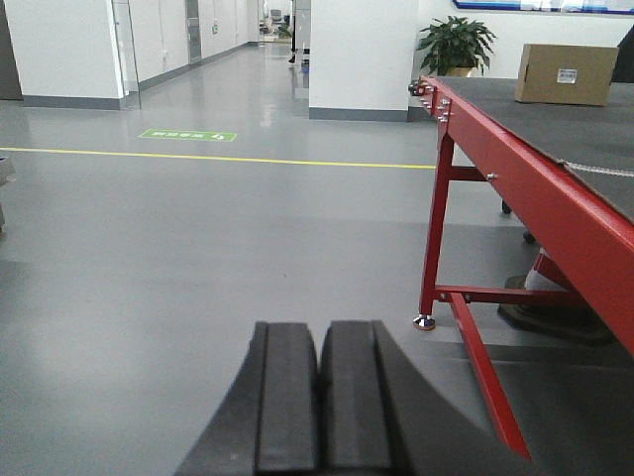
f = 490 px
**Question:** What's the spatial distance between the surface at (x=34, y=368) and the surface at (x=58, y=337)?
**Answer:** 0.14 m

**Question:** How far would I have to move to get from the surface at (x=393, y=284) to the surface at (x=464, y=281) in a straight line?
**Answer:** 0.29 m

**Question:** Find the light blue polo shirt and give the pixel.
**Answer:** no light blue polo shirt in view

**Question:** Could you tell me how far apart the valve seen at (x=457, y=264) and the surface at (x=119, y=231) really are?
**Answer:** not in this picture

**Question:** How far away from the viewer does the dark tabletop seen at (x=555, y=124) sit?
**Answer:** 1.07 m

